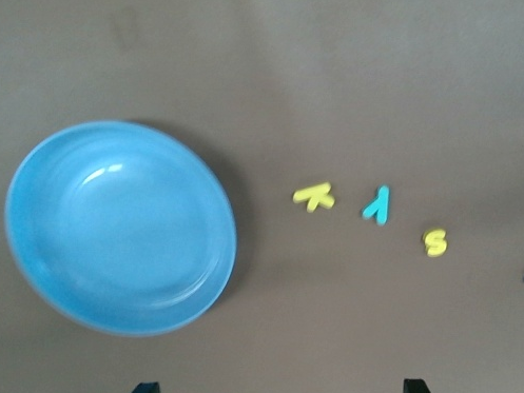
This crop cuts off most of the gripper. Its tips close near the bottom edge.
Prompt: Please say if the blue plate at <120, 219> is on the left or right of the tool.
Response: left

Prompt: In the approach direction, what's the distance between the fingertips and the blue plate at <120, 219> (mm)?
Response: approx. 214 millimetres

